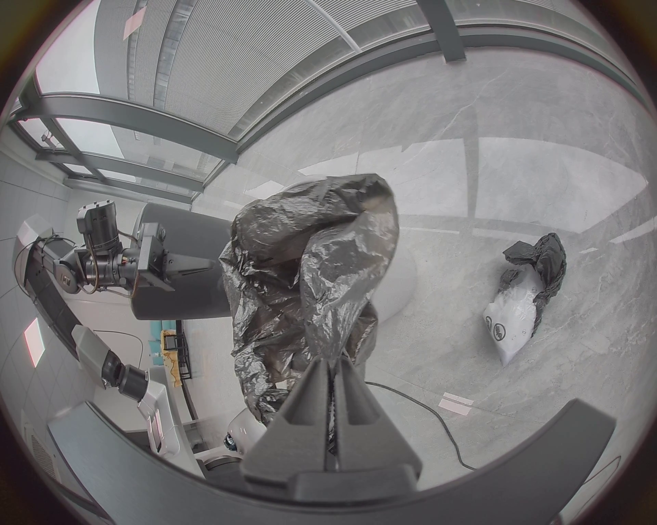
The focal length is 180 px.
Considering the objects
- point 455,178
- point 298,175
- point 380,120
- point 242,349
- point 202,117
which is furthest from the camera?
point 202,117

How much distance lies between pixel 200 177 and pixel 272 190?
6.888 feet

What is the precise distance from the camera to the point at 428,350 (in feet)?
0.958

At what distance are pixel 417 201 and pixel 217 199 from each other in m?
1.676

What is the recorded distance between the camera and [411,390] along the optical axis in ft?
0.973

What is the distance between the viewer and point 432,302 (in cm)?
30.1

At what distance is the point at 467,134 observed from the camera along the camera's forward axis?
0.262 metres

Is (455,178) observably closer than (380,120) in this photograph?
Yes

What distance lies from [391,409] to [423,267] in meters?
0.325

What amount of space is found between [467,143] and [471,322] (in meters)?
0.356

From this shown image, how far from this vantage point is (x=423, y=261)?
322 mm

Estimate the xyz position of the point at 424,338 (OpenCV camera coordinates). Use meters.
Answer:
(0.188, 0.146, 0.301)

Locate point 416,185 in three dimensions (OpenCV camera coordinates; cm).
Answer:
(19.2, -16.5, 33.9)

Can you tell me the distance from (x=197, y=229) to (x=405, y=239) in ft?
1.616

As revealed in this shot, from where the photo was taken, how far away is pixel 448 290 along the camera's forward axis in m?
0.285

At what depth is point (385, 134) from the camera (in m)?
0.397

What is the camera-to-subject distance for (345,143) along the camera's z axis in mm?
486

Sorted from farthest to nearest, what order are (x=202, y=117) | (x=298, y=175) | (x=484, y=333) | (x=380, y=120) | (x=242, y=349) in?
1. (x=202, y=117)
2. (x=298, y=175)
3. (x=380, y=120)
4. (x=484, y=333)
5. (x=242, y=349)

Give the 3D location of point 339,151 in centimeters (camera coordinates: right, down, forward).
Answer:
(3.7, -34.7, 49.8)

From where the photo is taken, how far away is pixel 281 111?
724 millimetres

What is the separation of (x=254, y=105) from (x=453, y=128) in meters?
1.033

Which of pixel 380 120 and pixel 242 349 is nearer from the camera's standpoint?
pixel 242 349

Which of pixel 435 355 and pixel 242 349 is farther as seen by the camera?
pixel 435 355
